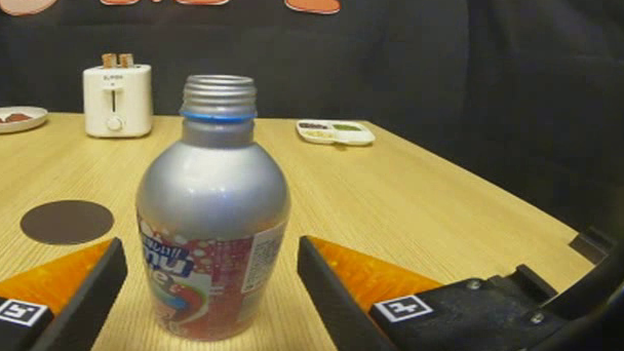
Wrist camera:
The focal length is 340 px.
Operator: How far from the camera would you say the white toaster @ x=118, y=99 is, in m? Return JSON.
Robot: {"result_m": 0.529}
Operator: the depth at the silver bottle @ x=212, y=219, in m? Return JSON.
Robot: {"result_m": 0.133}
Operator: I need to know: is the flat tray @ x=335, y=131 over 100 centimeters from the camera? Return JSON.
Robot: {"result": false}
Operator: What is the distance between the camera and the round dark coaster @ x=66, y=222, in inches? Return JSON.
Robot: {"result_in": 10.5}
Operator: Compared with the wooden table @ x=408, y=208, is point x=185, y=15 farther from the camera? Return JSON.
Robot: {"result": true}
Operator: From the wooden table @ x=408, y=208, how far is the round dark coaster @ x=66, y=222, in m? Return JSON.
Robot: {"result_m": 0.403}
